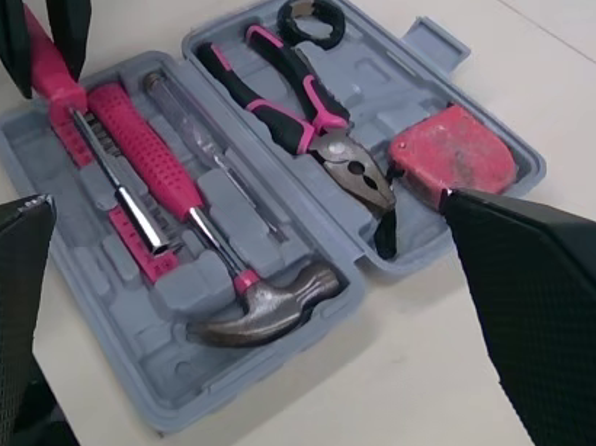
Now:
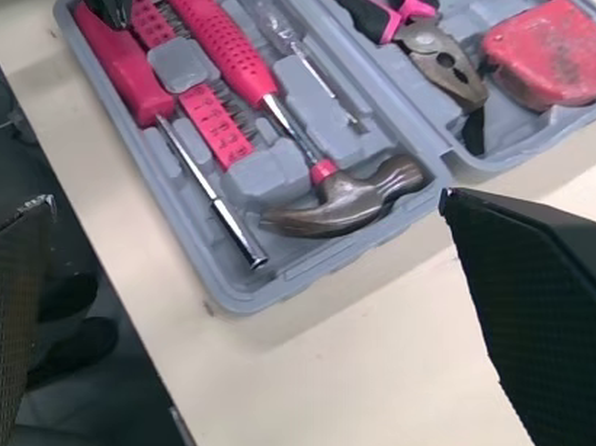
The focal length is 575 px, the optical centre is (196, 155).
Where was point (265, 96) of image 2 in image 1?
[190, 209]
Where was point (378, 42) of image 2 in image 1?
[294, 153]
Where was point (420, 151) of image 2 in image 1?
[335, 258]
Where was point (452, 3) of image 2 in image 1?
[362, 113]
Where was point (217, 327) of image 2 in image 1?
[147, 444]
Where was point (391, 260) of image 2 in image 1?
[315, 365]
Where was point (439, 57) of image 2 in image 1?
[350, 165]
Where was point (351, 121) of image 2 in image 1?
[271, 230]
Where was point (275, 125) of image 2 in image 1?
[200, 237]
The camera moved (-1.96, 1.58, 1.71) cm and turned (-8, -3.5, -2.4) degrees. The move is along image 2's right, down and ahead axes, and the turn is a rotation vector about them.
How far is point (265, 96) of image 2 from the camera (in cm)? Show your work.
Match in image 1: (190, 209)
Lens distortion: small
With the camera's turn undone = (190, 209) rotated by (8, 3.5, 2.4) degrees = (225, 129)
Shift in x = 225 − 265 = -40 px
Pixels from centre = 225 − 196 = 29 px
Depth = (focal length × move right − pixels from centre × move ahead) / shift = (575 × (-1.96) − 29 × 1.71) / (-40) = (-1127 − 49.59) / (-40) = -1176.59 / (-40) = 29.4 cm
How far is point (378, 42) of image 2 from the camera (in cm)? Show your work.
Match in image 1: (294, 153)
Lens distortion: small
With the camera's turn undone = (294, 153) rotated by (8, 3.5, 2.4) degrees = (333, 77)
Shift in x = 333 − 378 = -45 px
Pixels from centre = 333 − 196 = 137 px
Depth = (focal length × move right − pixels from centre × move ahead) / shift = (575 × (-1.96) − 137 × 1.71) / (-45) = (-1127 − 234.27) / (-45) = -1361.27 / (-45) = 30.3 cm
